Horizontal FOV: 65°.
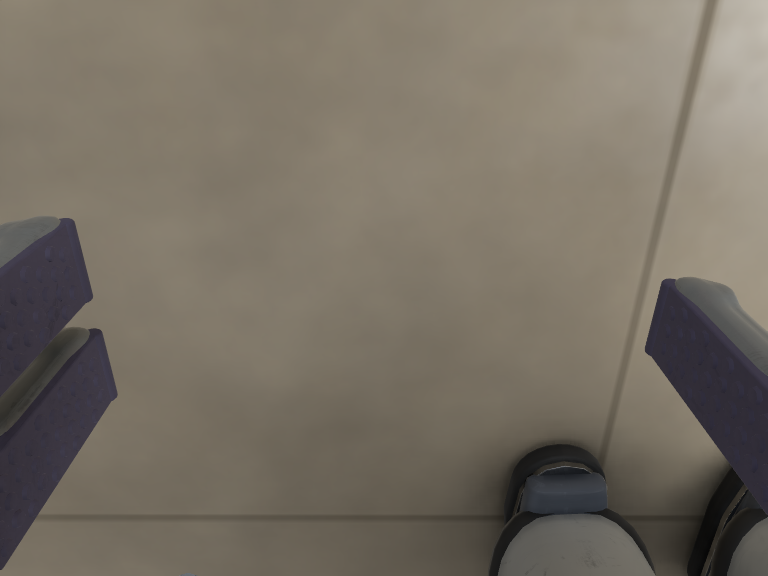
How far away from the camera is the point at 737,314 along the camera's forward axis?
11.5 cm

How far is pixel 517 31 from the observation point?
32.5 cm

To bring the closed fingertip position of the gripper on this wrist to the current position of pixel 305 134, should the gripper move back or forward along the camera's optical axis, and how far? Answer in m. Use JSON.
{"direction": "forward", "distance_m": 0.218}

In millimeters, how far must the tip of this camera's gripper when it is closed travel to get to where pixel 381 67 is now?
238

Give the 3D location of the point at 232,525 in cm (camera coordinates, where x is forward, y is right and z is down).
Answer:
(50.5, -12.6, 19.8)

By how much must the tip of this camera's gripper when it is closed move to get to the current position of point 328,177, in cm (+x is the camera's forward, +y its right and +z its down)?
(23.1, -3.2, -7.2)

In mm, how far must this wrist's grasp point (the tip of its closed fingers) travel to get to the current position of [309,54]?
241

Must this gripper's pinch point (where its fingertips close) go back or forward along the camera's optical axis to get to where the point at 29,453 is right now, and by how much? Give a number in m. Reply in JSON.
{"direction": "back", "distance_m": 0.026}

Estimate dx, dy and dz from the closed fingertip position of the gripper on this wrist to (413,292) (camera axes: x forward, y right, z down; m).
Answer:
(0.268, 0.021, -0.002)

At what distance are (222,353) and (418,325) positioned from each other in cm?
13.8

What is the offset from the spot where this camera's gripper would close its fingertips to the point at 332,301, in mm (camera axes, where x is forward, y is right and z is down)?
(271, -33, 4)

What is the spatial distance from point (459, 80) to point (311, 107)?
0.084 metres

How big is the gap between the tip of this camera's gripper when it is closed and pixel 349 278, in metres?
0.264

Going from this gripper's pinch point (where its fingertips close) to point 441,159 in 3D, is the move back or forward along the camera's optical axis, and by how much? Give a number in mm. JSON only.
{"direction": "forward", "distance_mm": 226}

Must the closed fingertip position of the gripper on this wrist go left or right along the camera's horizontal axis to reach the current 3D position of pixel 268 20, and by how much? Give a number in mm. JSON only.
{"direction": "left", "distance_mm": 60}

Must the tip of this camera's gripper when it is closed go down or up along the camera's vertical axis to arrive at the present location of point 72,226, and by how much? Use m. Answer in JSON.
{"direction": "up", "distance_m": 0.018}

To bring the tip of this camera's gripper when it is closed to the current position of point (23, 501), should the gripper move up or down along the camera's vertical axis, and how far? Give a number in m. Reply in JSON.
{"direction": "down", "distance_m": 0.032}

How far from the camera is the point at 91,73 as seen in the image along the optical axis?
1.097 ft

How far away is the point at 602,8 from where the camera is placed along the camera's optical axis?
320 millimetres

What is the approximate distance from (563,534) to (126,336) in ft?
1.086
